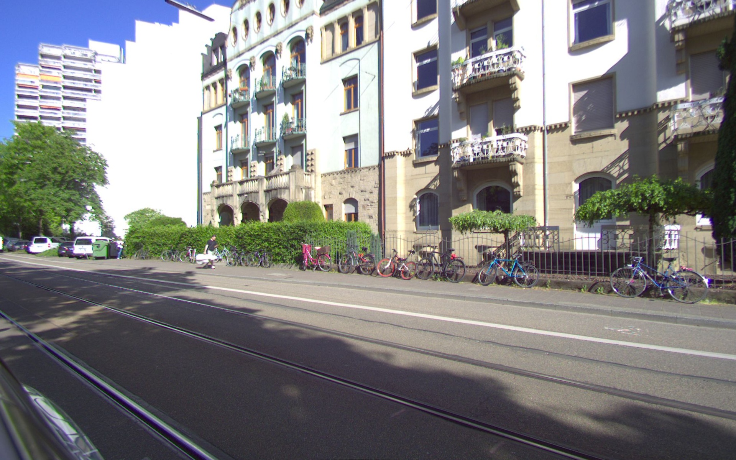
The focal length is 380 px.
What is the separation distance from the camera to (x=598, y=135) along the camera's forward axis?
573 inches

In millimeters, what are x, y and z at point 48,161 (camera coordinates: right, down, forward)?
(-32771, -6798, 39963)

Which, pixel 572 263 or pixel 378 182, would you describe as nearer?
pixel 572 263

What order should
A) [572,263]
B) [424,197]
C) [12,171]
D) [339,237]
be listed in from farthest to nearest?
[12,171], [424,197], [339,237], [572,263]

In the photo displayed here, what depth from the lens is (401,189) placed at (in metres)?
20.3

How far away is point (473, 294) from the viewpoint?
9304mm

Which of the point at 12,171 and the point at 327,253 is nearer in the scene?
the point at 327,253

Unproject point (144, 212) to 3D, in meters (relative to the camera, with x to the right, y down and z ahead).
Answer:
(-22.79, -1.66, 40.01)

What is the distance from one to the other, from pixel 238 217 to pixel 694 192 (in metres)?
24.1

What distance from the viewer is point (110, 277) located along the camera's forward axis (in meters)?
16.0

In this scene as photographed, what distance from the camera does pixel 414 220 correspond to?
19859mm

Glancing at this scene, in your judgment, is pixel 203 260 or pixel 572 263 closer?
pixel 572 263

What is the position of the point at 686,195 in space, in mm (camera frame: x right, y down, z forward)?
(7815, -770, 9208)

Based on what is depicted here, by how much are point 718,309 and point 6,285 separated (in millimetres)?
19610

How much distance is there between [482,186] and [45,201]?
39546 millimetres

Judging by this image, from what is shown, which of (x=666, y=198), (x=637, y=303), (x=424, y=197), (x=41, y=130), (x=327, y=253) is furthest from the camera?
(x=41, y=130)

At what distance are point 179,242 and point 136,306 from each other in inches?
644

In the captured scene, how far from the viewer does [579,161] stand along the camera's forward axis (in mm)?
15056

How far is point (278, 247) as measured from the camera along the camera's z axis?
57.0 feet

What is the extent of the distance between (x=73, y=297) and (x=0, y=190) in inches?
1984

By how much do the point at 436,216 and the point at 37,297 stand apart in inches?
629

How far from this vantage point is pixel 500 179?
1665cm

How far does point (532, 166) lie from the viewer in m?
15.8
